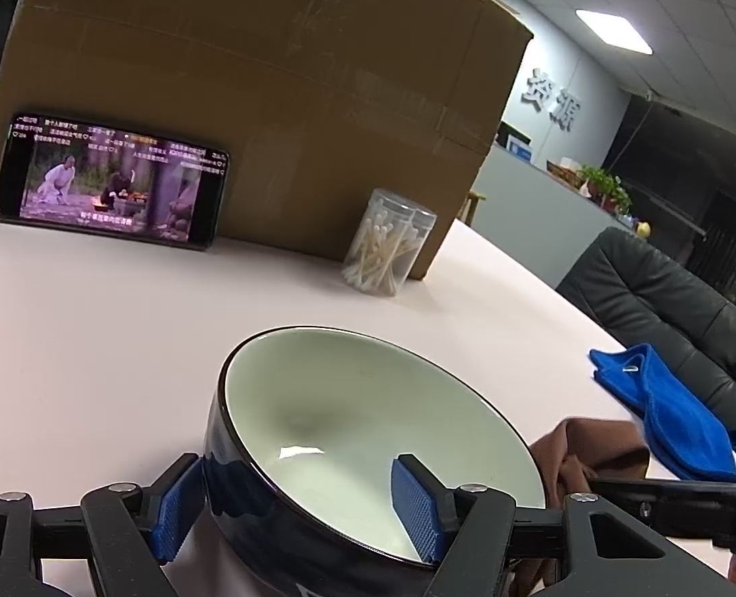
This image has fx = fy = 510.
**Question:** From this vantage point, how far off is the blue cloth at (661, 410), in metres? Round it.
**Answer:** 0.43 metres

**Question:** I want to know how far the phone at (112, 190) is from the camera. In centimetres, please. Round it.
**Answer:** 31 centimetres

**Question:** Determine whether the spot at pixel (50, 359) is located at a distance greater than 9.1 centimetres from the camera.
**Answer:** yep

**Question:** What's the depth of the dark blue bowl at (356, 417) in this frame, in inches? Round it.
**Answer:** 8 inches

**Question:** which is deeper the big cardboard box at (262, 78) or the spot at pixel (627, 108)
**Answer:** the spot at pixel (627, 108)

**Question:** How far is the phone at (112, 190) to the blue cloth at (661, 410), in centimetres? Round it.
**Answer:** 51 centimetres

